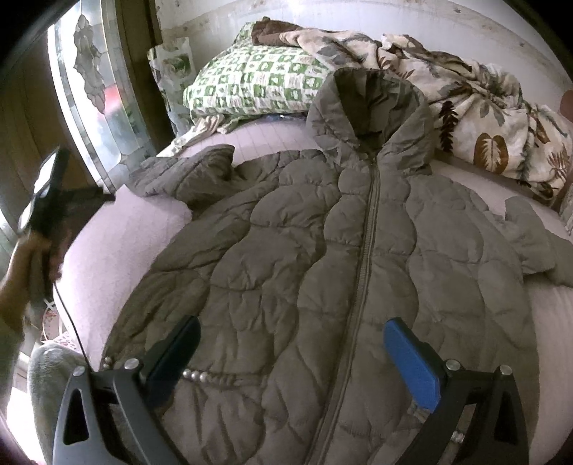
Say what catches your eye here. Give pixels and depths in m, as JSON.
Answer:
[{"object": "pale bed", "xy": [118, 236], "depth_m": 0.342}, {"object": "grey quilted jacket", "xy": [322, 258], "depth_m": 0.242}]

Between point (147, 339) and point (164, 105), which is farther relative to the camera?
point (164, 105)

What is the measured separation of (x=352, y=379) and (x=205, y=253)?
0.207 metres

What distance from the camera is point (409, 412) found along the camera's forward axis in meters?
0.118

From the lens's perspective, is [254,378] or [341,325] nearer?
[254,378]

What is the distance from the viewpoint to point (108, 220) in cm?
38.8

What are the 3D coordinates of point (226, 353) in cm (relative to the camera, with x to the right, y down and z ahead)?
(-5.7, 9.1, 17.3)

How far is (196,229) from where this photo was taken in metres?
0.275

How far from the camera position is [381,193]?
0.312 meters

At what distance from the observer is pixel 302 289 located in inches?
8.45

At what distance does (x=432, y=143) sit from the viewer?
33.9 centimetres

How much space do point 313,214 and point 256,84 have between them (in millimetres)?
447

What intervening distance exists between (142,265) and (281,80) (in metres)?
0.515

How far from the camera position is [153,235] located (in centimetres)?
32.8

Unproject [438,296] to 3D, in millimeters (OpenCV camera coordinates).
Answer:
(155, 48, 189)

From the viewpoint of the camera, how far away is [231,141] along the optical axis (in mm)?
537

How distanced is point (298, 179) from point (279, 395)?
0.993 feet

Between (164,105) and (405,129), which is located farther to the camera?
(164,105)
